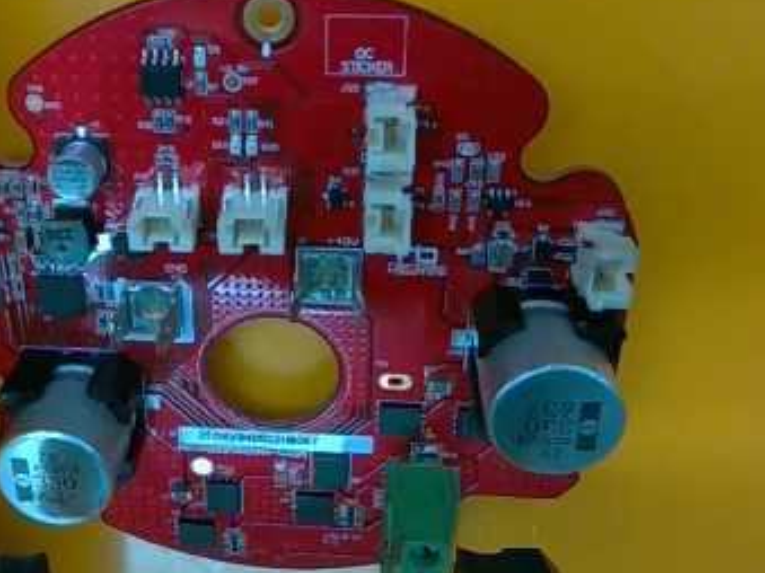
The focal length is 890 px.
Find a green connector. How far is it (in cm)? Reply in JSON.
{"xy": [420, 510], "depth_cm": 12.0}
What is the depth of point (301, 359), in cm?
12.6
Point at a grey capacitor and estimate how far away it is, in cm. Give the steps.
Pixel: (544, 395)
Edge pixels: (521, 309), (572, 471)
Size in pixels = sqrt((572 - 521)^2 + (471 - 309)^2) = 170 px
True size: about 2.0 cm
Depth = focal length * true size / size in pixels = 890 * 2.0 / 170 = 10.5 cm
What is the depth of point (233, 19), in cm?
10.3
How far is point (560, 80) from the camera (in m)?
0.117
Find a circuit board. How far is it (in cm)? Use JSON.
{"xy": [165, 179], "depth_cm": 11.2}
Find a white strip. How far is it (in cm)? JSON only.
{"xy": [213, 441], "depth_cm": 12.8}
